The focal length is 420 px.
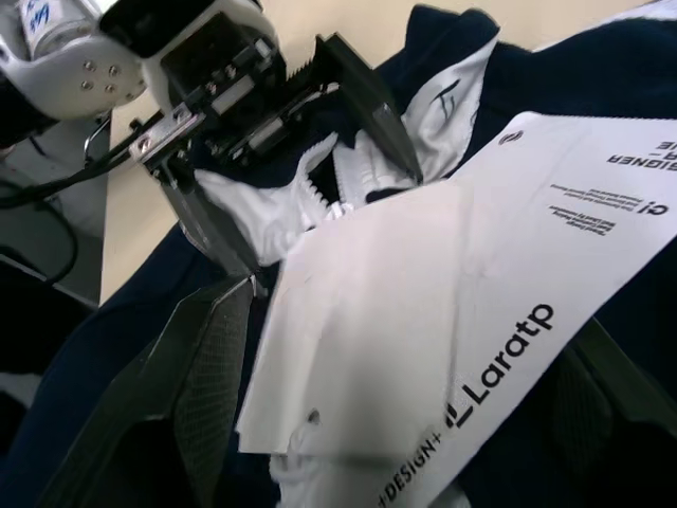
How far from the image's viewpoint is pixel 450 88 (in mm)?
165

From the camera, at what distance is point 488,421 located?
0.067 meters

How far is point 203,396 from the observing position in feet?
0.219

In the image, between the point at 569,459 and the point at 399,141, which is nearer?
the point at 569,459

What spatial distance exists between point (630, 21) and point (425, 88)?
0.076m

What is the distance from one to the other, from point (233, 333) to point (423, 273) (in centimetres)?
4.7

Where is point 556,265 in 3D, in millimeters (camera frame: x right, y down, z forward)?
(40, 2, 73)

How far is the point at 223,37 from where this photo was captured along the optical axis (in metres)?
0.163

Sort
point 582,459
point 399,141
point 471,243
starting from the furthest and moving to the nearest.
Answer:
point 399,141
point 471,243
point 582,459

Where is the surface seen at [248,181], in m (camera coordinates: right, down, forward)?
(-0.040, -0.034, 0.200)

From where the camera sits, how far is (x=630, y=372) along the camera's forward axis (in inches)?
2.50

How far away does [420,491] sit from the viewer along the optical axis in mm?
70

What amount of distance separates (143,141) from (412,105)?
108mm

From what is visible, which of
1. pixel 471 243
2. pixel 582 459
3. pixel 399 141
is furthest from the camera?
pixel 399 141

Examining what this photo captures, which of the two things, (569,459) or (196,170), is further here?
(196,170)

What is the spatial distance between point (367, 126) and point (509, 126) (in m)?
0.055

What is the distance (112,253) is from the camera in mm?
258

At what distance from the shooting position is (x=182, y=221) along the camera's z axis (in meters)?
0.157

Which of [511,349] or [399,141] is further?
[399,141]

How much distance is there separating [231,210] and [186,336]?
0.369 feet

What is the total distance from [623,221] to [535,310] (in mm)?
22

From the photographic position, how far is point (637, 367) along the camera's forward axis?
0.064 metres

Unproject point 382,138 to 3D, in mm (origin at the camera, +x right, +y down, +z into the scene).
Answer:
(19, -45, 161)
